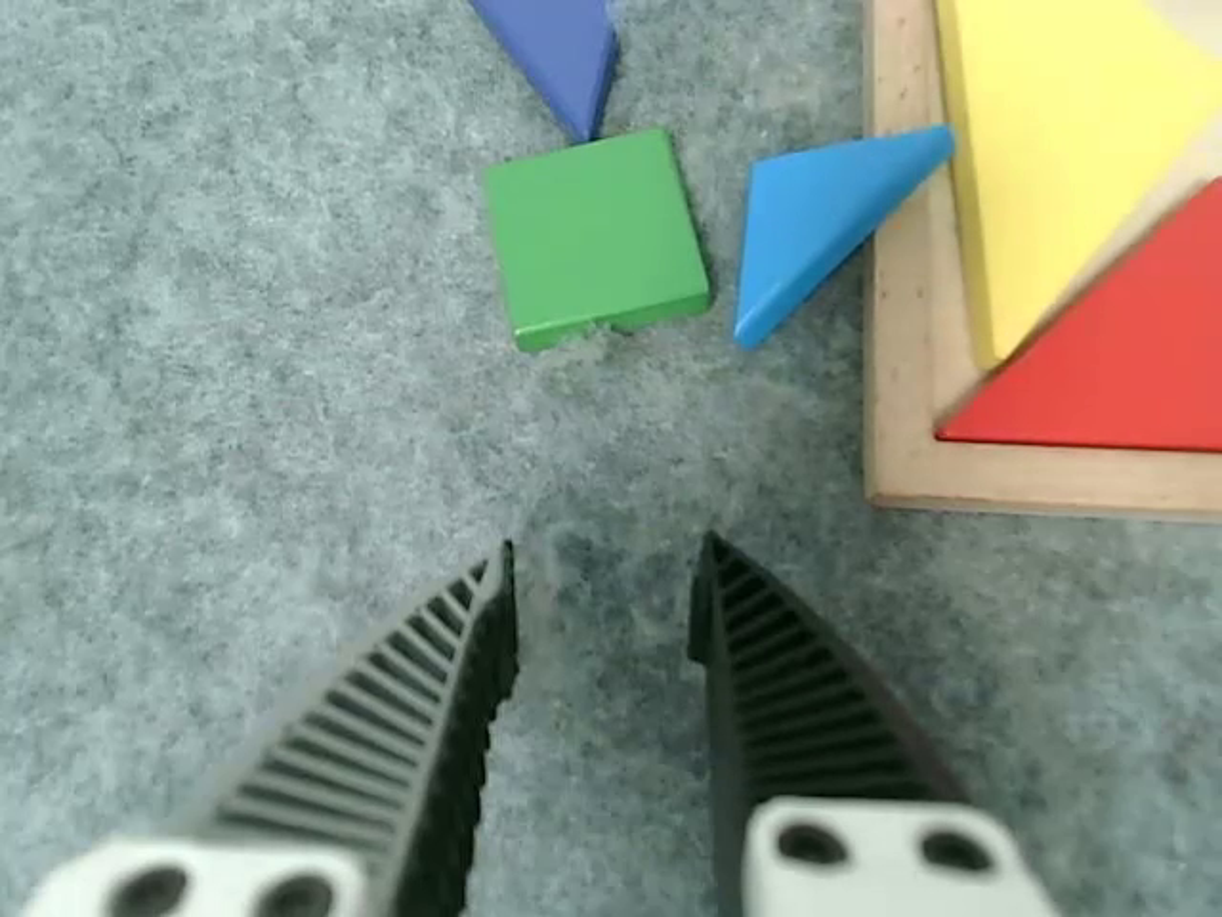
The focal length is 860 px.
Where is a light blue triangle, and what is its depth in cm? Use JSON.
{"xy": [820, 222], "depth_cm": 14.7}
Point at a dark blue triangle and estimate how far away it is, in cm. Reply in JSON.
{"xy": [560, 46], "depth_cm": 16.4}
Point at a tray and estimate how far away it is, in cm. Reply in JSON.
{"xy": [894, 287], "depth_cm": 14.8}
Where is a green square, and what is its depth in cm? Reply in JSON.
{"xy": [596, 234], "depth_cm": 15.4}
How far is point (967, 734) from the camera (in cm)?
14.1
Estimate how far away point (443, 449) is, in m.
0.16
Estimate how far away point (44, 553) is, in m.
0.16
